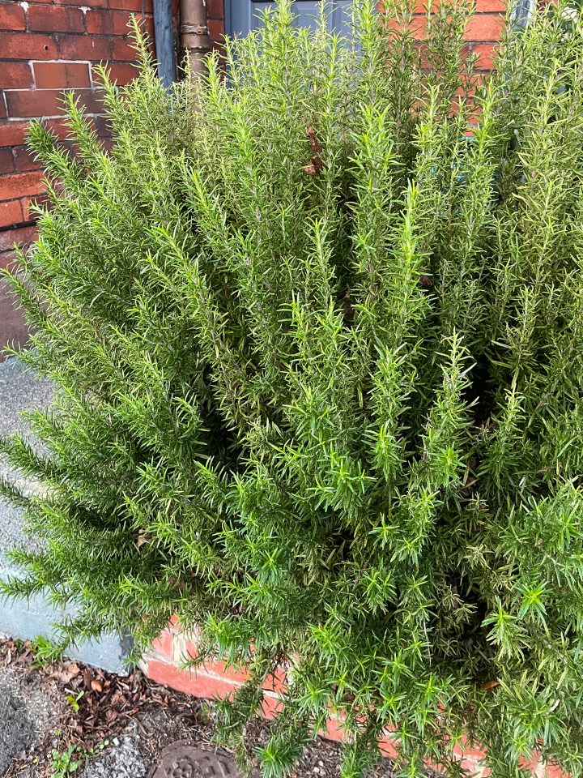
Operator: Whats the length of the brick at [50, 101]
Answer in m.
Robot: 0.21 m
